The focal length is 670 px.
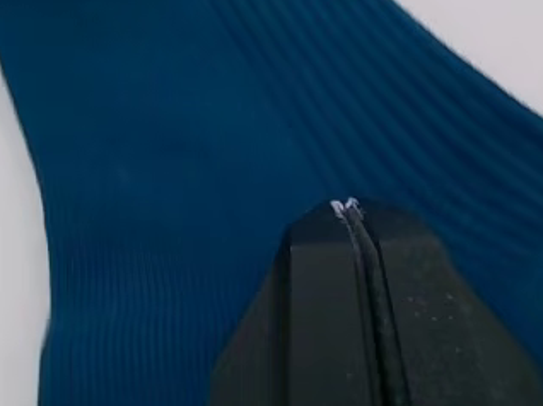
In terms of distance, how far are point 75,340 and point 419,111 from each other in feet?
0.212

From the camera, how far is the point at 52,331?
0.315 feet

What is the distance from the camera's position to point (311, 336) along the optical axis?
0.065 metres

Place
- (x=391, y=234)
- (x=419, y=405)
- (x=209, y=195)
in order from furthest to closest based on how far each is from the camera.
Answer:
(x=209, y=195) → (x=391, y=234) → (x=419, y=405)

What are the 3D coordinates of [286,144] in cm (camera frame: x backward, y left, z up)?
(-11.2, -0.3, 1.0)

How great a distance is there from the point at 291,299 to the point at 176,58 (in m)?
0.071

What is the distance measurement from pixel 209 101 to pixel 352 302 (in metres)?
0.062

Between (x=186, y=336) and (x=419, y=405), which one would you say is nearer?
(x=419, y=405)

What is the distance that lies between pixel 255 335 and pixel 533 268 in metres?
0.047

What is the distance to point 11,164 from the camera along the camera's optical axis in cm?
11.1

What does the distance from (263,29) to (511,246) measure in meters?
0.061

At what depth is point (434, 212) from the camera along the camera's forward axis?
0.103 metres

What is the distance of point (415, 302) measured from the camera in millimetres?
68

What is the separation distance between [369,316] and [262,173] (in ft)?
0.151

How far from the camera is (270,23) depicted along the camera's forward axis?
128 millimetres

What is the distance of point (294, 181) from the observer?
10.7 cm

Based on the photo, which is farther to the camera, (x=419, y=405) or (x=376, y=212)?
(x=376, y=212)

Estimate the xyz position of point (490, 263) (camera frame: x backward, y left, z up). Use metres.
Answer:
(-0.098, -0.032, -0.009)

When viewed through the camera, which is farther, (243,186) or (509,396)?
(243,186)

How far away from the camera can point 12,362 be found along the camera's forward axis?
9.2cm

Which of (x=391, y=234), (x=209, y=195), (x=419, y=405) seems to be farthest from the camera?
(x=209, y=195)

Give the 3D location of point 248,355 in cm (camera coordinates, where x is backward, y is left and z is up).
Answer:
(-6.8, 0.2, -1.5)

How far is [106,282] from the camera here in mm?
99
